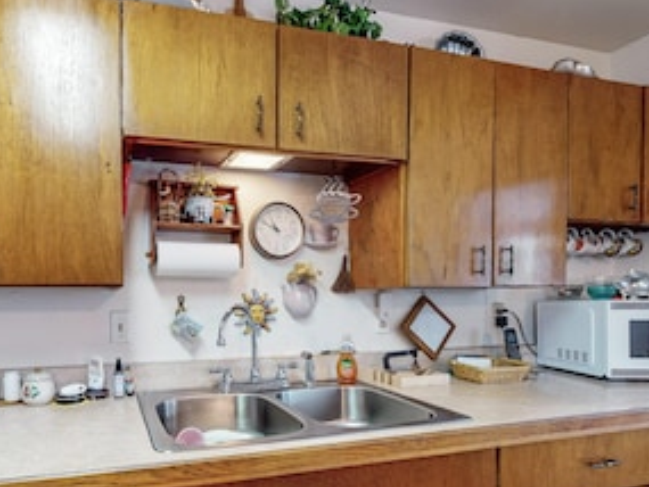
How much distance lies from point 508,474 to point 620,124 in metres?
1.51

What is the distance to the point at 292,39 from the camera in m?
1.86

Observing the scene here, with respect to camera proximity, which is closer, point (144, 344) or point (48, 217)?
point (48, 217)

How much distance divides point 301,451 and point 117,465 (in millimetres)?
385

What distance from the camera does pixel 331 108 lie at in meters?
1.89

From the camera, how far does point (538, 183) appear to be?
2.17 meters

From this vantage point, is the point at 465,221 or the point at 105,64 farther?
the point at 465,221

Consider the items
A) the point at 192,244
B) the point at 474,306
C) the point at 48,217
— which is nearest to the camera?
the point at 48,217

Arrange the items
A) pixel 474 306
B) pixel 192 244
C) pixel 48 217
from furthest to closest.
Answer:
1. pixel 474 306
2. pixel 192 244
3. pixel 48 217

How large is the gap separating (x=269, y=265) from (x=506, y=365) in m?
0.99

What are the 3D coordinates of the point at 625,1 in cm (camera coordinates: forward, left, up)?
(240, -119, 94)

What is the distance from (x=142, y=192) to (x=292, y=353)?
0.77m

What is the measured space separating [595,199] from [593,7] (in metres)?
0.80

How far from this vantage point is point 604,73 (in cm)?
289

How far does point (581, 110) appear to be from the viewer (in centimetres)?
226

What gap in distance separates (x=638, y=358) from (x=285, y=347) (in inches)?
49.7

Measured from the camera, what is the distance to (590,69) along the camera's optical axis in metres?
2.73

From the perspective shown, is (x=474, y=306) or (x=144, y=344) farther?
(x=474, y=306)

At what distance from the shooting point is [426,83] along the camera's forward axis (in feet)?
6.63

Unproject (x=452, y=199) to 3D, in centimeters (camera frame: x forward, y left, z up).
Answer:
(204, -44, 14)

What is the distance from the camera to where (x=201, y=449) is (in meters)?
1.24

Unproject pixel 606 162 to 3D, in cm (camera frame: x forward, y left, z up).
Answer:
(228, -109, 30)

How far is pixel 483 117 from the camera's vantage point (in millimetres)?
2096
